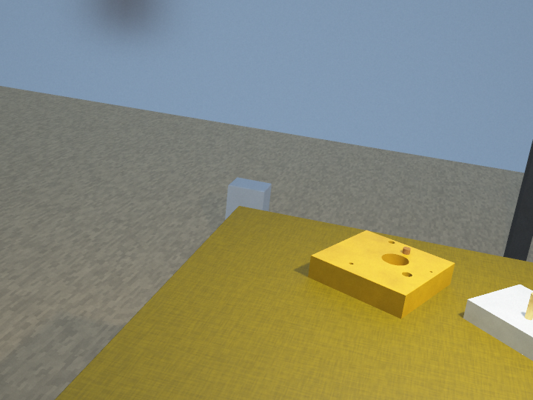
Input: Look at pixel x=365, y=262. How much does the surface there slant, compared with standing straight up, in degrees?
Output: 90°
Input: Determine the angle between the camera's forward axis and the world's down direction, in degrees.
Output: 70°
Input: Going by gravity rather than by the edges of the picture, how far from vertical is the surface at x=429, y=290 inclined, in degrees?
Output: 0°
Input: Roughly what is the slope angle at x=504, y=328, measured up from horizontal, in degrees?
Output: 90°
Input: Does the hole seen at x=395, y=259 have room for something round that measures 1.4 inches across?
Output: yep
